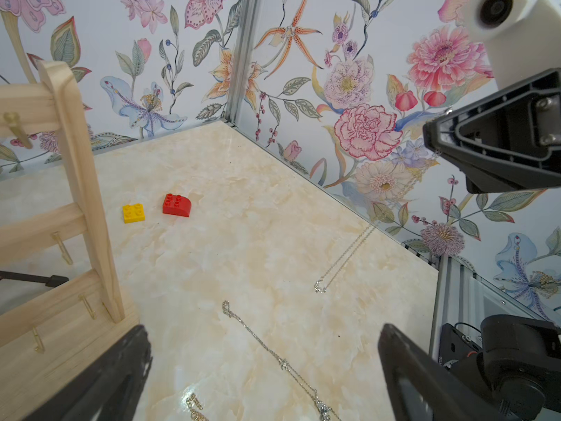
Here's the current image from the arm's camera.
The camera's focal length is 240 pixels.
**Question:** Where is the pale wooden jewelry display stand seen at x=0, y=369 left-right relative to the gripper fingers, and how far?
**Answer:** 0.27 m to the left.

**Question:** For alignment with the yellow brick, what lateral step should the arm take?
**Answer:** 0.23 m to the left.

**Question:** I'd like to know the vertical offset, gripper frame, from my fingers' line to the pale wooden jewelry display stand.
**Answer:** 0.16 m down.

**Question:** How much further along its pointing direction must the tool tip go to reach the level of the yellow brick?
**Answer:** Approximately 0.30 m.

